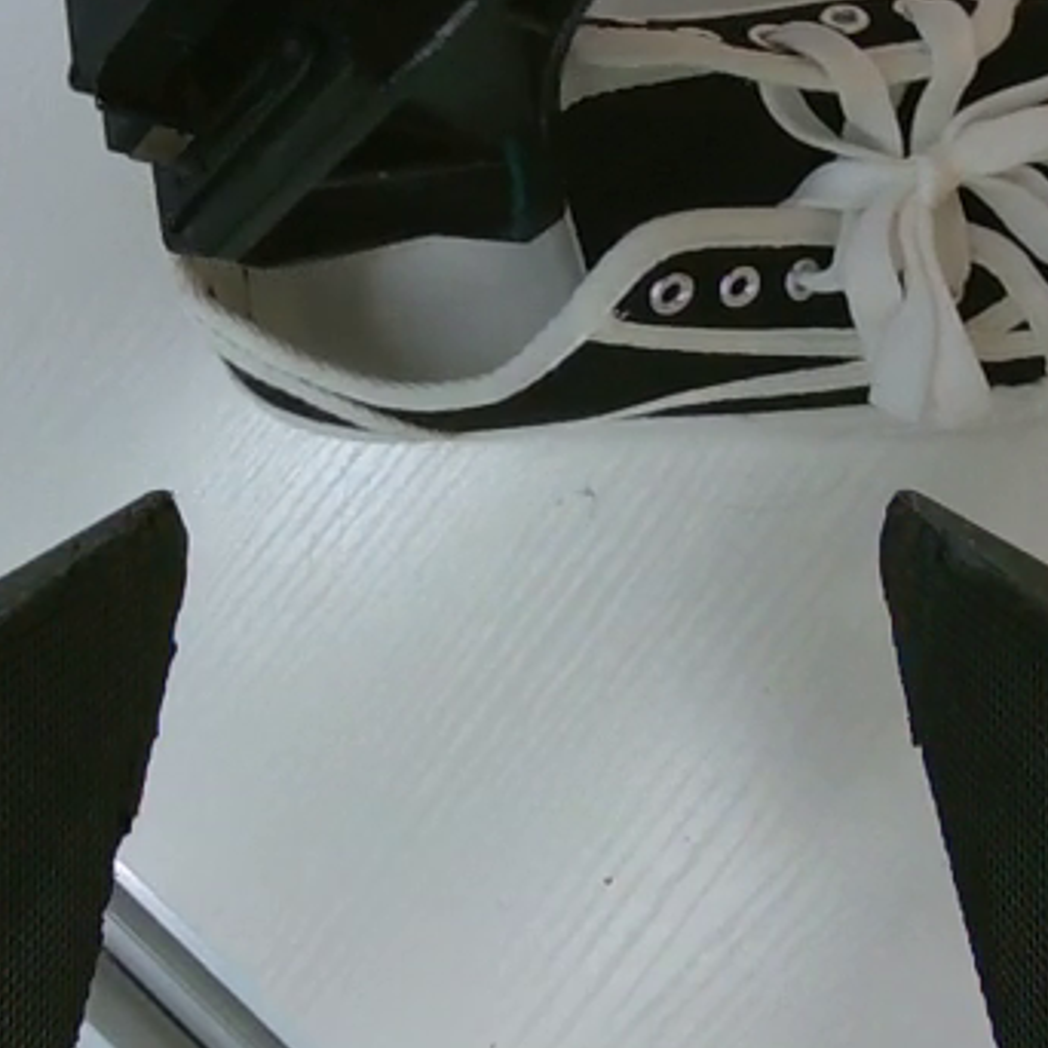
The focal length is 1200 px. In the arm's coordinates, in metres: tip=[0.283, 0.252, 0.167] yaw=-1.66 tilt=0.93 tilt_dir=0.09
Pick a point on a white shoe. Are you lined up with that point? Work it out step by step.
White shoe: pixel (1000, 203)
Where the gripper would land if lowered vertically: (671, 470)
Offset right in the image ≈ 0.071 m
Offset up in the image ≈ 0.055 m
Image right, in the arm's axes = (cos(yaw), sin(yaw)) = (cos(-1.66), sin(-1.66)) = (-0.089, -0.996)
Image up, in the arm's axes = (-sin(yaw), cos(yaw)) = (0.996, -0.089)
Move = offset right * image right + offset up * image up = 0.071 * (-0.089, -0.996) + 0.055 * (0.996, -0.089) = (0.048, -0.076) m
New position = tip + move = (0.283, 0.252) + (0.048, -0.076) = (0.331, 0.176) m
Length of the move = sqrt(0.048^2 + (-0.076)^2) = 0.090 m
Lined up (within 0.02 m)? 0.090 >= 0.02, so no
